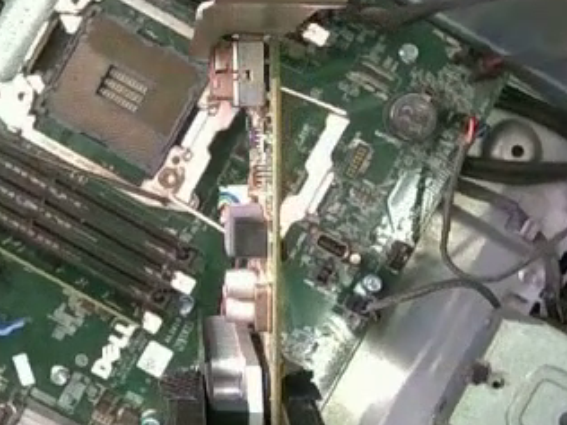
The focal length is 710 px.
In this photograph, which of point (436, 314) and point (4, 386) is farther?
point (436, 314)

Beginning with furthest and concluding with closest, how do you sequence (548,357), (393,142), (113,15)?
(393,142), (113,15), (548,357)

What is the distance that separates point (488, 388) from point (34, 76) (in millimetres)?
212

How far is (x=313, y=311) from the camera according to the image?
313 mm

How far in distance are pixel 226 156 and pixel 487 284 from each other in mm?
133

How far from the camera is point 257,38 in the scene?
143 mm

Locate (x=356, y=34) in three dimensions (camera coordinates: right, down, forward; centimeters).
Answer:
(3.1, -7.7, 30.8)

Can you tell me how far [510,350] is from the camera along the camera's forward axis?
0.241 meters

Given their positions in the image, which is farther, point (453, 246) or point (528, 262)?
point (453, 246)

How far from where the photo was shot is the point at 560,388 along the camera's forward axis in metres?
0.243

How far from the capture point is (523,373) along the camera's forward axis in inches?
9.52

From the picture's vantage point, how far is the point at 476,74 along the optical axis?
0.314 m

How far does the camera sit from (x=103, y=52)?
0.291 meters

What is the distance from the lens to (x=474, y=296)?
0.333 meters

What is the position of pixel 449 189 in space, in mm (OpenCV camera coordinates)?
(67, -10, 300)

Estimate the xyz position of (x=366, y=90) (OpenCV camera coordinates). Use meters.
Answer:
(0.035, -0.053, 0.311)

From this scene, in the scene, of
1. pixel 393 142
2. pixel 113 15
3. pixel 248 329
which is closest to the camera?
pixel 248 329

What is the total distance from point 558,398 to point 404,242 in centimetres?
9.5

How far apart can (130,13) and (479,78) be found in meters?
0.154

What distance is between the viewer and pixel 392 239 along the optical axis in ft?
1.037

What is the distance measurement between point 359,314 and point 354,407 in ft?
0.167

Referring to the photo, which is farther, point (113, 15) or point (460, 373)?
point (113, 15)

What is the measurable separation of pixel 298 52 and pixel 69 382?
171 mm
